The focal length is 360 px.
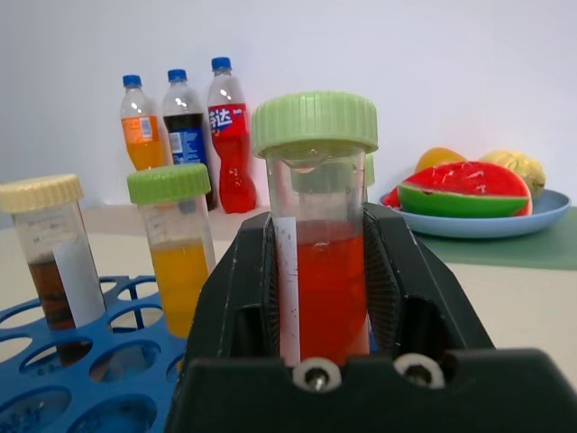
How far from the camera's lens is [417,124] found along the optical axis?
20.55 inches

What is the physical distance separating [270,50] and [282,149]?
21.87 inches

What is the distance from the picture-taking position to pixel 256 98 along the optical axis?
0.608 meters

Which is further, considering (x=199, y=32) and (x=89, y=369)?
(x=199, y=32)

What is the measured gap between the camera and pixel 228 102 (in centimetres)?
59.5

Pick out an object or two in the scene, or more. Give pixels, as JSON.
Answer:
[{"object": "clear red-filled tube", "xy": [318, 271]}]

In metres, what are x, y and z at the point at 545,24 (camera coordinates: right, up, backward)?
(0.321, 0.235, -0.434)

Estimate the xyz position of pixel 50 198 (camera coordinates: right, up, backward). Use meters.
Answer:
(-0.109, 0.008, -0.164)

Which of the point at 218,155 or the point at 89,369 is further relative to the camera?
the point at 218,155

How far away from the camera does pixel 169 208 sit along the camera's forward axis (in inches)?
5.98

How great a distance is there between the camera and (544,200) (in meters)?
0.407

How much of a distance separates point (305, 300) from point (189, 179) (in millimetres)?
83

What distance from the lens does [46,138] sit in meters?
0.841

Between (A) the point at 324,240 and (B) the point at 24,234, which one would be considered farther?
(B) the point at 24,234

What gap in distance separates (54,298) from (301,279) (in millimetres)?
145

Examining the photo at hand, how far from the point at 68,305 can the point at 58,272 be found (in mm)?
17

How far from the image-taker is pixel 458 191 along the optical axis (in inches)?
14.66

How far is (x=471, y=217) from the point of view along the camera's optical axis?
0.361 metres
